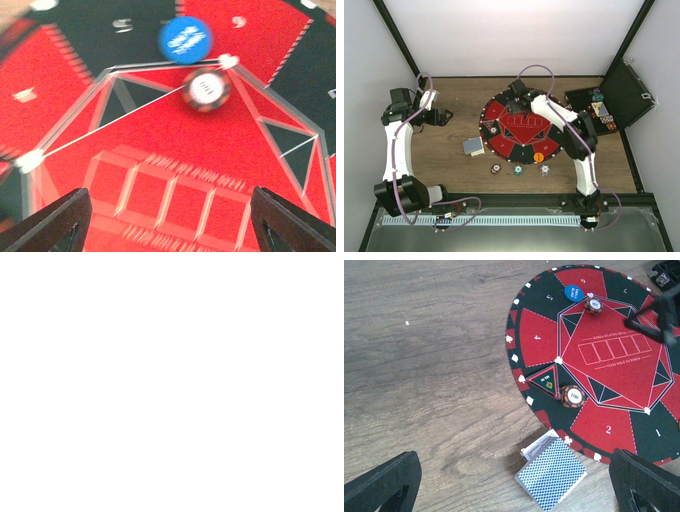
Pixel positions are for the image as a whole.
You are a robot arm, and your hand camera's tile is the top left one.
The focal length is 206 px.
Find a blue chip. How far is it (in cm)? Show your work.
Position in the image: (184, 40)
Endpoints: (158, 40), (213, 40)
Span in pixels = 213 - 158 = 55 px
Real span ~ 5.4 cm
Depth = focal length * real span / span in pixels = 206 * 5.4 / 55 = 20.2 cm
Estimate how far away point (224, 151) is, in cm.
19.2
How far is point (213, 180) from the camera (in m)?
0.189
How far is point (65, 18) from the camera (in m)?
0.202
